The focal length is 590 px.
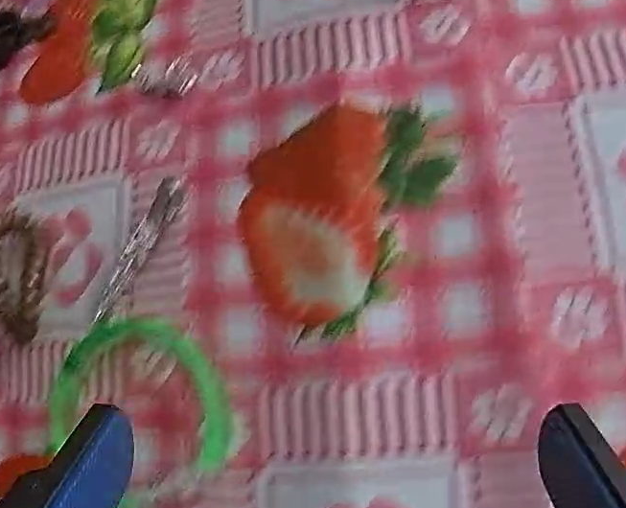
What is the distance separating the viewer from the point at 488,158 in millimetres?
204

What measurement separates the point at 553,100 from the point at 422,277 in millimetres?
84

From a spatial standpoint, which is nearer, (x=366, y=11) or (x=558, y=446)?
(x=558, y=446)

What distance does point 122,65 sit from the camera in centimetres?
26.6

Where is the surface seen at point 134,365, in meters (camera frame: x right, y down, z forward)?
(-0.070, 0.044, 0.223)

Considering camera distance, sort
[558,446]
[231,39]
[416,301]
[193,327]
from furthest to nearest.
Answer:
[231,39], [193,327], [416,301], [558,446]

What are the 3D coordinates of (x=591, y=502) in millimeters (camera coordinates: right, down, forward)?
(45, 41, 83)

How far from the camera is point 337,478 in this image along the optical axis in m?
0.19

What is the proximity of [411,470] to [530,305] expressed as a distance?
0.07 m

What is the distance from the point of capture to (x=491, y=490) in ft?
0.58

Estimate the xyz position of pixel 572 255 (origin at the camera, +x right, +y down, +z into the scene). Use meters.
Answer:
(0.088, 0.000, 0.187)

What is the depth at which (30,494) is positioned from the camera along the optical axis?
8.3 centimetres

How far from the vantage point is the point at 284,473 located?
0.644 feet

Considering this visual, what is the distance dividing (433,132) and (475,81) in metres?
0.03

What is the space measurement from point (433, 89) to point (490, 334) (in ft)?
0.31

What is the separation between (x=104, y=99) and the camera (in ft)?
0.86

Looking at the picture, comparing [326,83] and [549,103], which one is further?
[326,83]

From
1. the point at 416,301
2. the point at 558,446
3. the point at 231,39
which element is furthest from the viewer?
the point at 231,39

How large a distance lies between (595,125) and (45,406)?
24.9cm

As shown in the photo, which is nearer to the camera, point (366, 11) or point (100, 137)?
point (366, 11)

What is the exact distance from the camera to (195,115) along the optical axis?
0.802 feet

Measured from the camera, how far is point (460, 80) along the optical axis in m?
0.21
